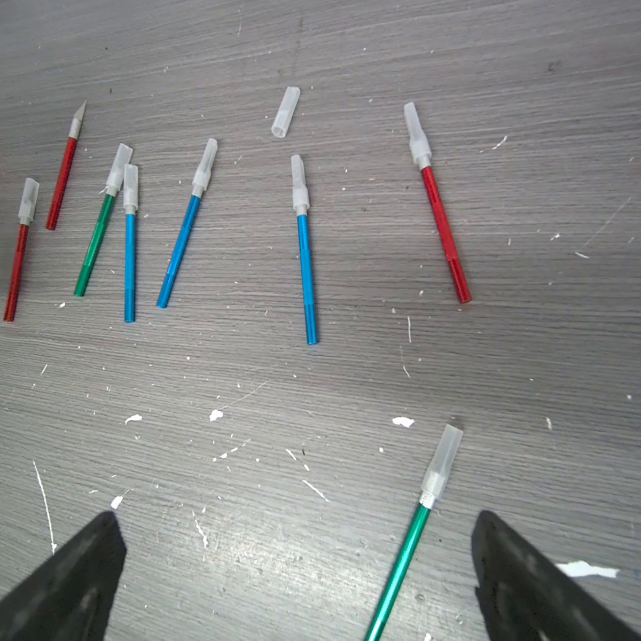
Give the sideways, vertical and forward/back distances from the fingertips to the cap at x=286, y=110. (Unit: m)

0.017 left / 0.103 up / 0.282 forward

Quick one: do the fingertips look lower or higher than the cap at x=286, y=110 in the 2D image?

lower

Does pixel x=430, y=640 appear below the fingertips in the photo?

yes

